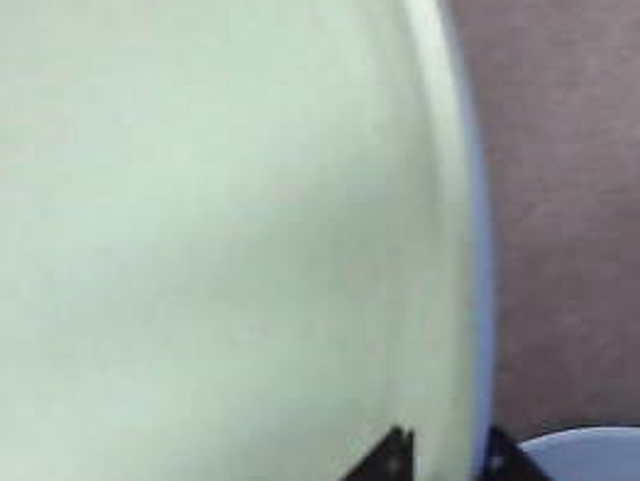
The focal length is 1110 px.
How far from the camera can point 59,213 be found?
18.4cm

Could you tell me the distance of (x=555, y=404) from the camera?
354 mm

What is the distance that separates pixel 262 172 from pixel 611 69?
217 mm

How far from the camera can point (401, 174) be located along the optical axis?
5.58 inches

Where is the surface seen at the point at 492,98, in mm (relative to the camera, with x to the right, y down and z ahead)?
(59, -49, 376)

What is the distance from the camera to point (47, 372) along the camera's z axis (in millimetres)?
188

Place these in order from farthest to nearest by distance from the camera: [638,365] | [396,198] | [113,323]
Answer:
1. [638,365]
2. [113,323]
3. [396,198]

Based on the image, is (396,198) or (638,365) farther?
(638,365)

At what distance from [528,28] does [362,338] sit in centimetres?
24.4

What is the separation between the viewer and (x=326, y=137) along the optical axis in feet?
0.494

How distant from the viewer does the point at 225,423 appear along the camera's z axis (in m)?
0.165

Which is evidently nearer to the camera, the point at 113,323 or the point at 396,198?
the point at 396,198

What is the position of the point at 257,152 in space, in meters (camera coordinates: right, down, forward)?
(-0.009, -0.012, 0.159)

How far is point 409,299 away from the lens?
142mm

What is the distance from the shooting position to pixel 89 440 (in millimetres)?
183

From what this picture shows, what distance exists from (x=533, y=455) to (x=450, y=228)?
0.237m

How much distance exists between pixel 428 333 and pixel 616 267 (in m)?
0.220

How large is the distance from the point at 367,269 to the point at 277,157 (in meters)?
0.022

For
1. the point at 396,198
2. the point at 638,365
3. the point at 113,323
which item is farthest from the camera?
the point at 638,365

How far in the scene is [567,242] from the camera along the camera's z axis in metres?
0.354

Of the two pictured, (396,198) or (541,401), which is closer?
(396,198)

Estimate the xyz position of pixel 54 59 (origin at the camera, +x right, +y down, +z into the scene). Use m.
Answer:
(-0.042, -0.029, 0.183)

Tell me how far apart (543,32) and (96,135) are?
22.0 centimetres
